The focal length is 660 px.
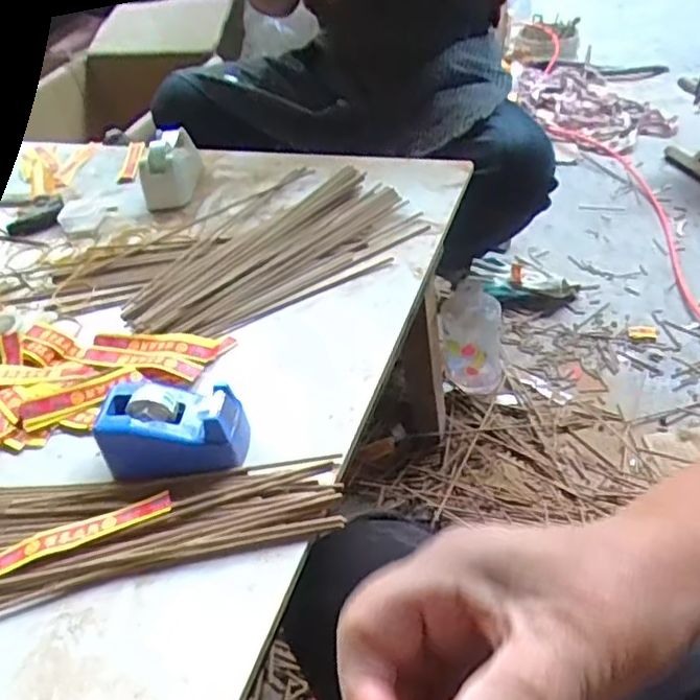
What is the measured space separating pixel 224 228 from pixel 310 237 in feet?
0.348

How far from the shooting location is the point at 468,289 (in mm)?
1028

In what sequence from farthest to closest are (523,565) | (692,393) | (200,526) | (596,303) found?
(596,303) → (692,393) → (200,526) → (523,565)

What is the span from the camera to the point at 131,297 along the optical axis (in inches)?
25.93

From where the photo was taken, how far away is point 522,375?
109.7 cm

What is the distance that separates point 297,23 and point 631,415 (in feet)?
4.703

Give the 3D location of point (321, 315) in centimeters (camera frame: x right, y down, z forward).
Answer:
(-2.7, -3.3, 61.3)

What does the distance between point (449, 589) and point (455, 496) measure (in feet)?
2.437

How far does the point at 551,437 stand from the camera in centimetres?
99.8

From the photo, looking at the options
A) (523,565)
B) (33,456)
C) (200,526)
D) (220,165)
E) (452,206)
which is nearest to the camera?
(523,565)

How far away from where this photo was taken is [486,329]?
1.079m

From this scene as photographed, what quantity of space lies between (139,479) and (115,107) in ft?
3.440

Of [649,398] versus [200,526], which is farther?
[649,398]

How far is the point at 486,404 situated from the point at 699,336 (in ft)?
1.275

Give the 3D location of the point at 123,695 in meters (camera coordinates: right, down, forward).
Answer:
(-0.126, 0.192, 0.365)

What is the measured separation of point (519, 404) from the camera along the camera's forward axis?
104.7 centimetres

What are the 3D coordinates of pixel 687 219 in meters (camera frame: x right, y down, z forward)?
(0.693, -0.267, 1.348)

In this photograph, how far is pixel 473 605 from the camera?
7.48 inches

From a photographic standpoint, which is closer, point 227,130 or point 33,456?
point 33,456

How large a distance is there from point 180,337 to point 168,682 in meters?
0.293

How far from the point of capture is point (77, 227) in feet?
2.605

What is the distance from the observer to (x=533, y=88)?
1.970 metres

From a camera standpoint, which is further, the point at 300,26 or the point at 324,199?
the point at 300,26
